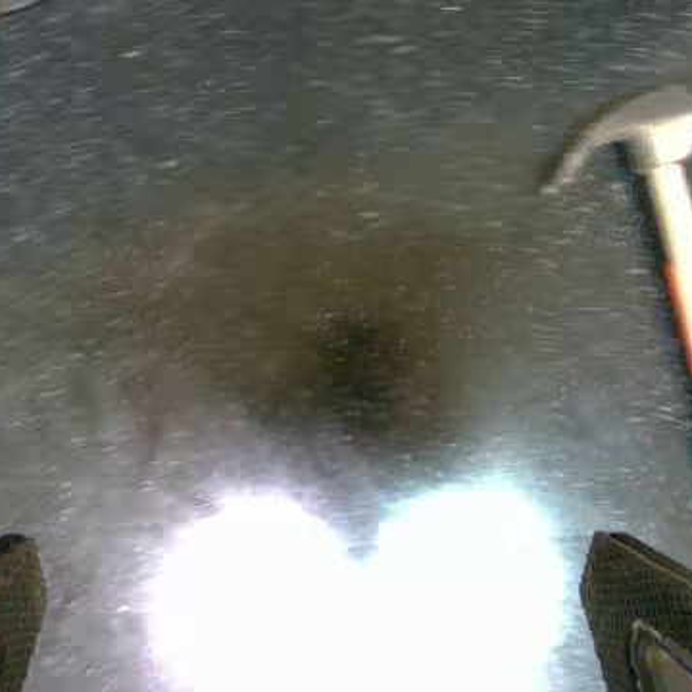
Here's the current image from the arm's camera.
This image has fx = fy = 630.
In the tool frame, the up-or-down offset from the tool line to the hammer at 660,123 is 4.6 cm up.
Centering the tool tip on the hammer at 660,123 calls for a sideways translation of 9.8 cm right.
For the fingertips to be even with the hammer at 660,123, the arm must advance 11.9 cm.
